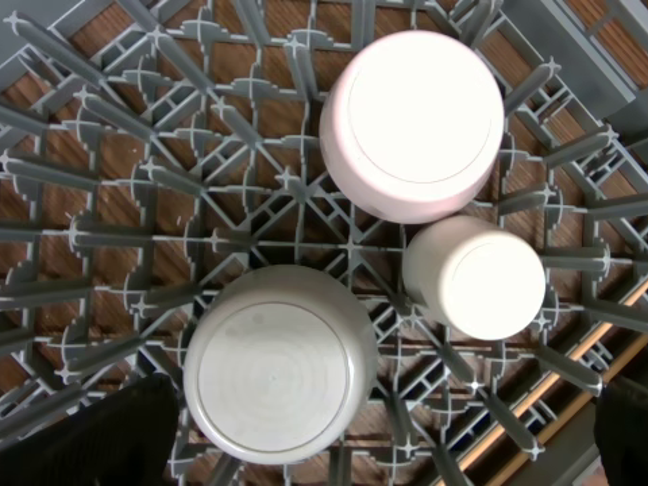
With the gripper as reference, the small white cup near column 473, row 269 sits to the right.
Measured along the approach axis, the fingertips are short of the small white cup near column 473, row 269 by 12 cm.
